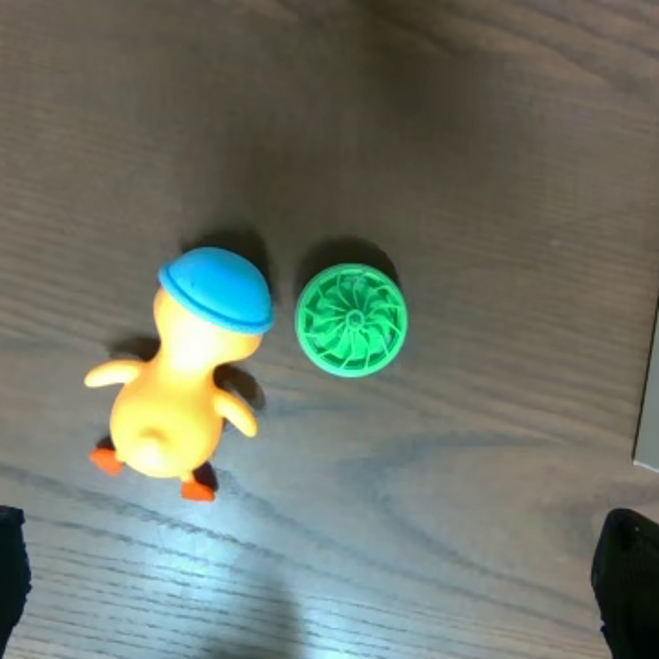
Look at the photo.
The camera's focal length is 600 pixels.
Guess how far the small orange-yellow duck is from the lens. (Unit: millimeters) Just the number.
254
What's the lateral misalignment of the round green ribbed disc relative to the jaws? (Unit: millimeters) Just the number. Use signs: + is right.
24
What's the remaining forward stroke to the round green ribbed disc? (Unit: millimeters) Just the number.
175
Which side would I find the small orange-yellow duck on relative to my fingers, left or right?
left
